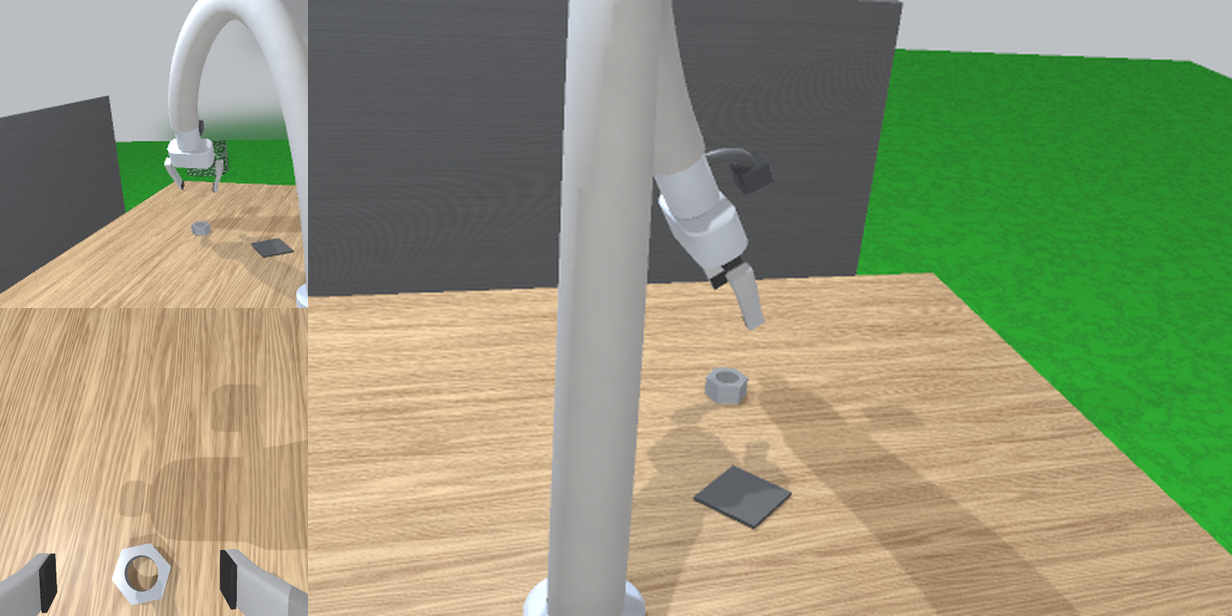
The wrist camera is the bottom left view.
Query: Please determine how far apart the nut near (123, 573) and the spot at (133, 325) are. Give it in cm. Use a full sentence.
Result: The vector from the nut near (123, 573) to the spot at (133, 325) has a length of 27.2 cm.
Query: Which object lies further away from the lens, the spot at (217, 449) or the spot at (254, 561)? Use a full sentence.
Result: Between the spot at (217, 449) and the spot at (254, 561), the object deeper in the scene is the spot at (217, 449).
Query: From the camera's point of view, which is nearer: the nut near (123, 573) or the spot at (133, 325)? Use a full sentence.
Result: The nut near (123, 573) and the spot at (133, 325) differ in depth, and the closer of them is the nut near (123, 573).
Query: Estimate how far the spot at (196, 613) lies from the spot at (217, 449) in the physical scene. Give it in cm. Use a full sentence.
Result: The spot at (217, 449) and the spot at (196, 613) sit about 13.8 cm from each other.
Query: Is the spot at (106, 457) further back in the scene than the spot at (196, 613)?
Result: Yes
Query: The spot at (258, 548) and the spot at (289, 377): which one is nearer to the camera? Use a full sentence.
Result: Checking the spot at (258, 548) against the spot at (289, 377), the one with less depth is the spot at (258, 548).
